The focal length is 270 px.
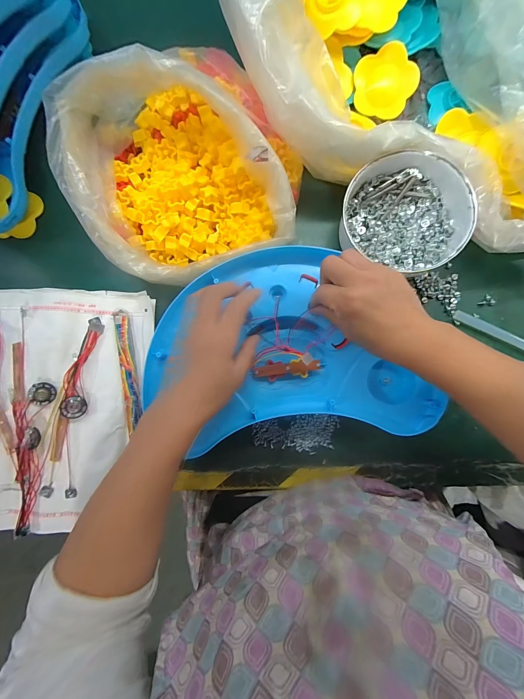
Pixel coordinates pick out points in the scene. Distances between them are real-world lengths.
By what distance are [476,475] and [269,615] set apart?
310 millimetres

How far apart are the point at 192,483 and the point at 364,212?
0.414 metres

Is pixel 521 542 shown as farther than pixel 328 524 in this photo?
Yes

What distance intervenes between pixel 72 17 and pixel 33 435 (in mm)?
518

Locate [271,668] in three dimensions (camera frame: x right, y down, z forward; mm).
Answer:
(5, 176, 152)

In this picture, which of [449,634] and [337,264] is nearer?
[449,634]

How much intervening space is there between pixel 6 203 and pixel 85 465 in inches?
13.65

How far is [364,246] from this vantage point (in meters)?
0.351

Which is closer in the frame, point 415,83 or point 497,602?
point 497,602

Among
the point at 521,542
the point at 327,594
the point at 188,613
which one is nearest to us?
the point at 327,594

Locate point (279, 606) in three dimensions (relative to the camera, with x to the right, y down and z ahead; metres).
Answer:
(0.012, 0.168, 0.180)

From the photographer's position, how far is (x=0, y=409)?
1.110ft

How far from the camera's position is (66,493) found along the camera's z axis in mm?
325

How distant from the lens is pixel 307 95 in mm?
267

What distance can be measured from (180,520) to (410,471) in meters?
0.363

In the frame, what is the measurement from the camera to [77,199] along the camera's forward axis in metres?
0.306

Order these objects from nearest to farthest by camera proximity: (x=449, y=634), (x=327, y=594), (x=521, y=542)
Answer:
(x=449, y=634)
(x=327, y=594)
(x=521, y=542)

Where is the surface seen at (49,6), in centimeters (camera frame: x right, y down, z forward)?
(-25.3, -40.7, 32.6)

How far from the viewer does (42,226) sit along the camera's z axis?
0.431 m

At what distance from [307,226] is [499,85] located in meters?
0.239

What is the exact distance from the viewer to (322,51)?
0.272 metres

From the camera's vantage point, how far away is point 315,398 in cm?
32.3

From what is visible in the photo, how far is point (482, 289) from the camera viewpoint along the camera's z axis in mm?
351
